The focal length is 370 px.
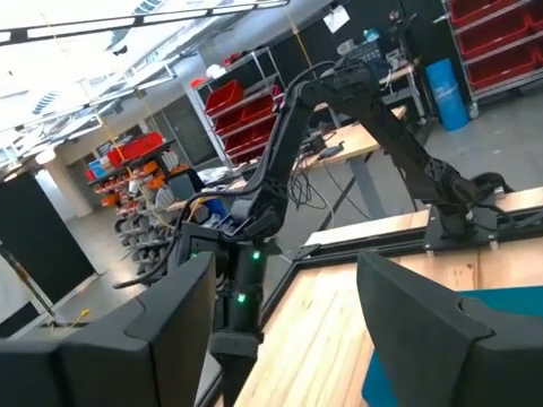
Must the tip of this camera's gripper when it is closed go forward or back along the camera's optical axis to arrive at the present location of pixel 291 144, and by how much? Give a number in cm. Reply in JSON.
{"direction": "forward", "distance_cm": 41.1}

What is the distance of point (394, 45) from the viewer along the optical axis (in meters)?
4.56

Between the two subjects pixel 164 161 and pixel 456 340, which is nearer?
pixel 456 340

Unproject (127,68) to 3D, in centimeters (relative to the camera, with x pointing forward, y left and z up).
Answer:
(514.1, 206.8, 193.3)

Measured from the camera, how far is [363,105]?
0.57 metres

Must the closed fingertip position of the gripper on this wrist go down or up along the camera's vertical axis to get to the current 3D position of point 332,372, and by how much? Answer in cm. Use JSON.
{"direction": "down", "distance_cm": 24.3}

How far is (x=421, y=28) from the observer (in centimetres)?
435.7

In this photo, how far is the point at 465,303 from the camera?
0.237ft

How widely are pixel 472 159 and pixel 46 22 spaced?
393.6 centimetres

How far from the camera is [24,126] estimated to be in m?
4.63

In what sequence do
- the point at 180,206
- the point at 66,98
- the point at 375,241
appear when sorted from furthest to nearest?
the point at 66,98 → the point at 180,206 → the point at 375,241

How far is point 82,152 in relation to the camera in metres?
5.02

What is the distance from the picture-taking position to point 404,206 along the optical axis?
2.65 meters

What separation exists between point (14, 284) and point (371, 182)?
386.3 cm

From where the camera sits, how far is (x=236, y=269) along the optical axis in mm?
498

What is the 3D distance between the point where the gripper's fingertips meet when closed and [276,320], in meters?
0.69

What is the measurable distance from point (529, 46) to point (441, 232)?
4409 mm

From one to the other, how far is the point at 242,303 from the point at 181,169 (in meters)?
2.76

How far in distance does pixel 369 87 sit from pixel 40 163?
5365mm

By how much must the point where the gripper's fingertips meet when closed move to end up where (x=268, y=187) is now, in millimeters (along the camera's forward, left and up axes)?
(394, 10, 42)

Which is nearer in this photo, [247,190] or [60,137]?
[247,190]

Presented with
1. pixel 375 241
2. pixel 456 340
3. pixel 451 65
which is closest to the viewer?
pixel 456 340

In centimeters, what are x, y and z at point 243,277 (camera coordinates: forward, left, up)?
(49.1, 3.8, -10.0)

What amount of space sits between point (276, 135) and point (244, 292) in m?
0.23

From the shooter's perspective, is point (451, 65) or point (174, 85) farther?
point (174, 85)

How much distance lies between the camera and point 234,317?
482mm

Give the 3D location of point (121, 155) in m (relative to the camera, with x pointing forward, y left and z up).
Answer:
(2.993, 1.251, 0.400)
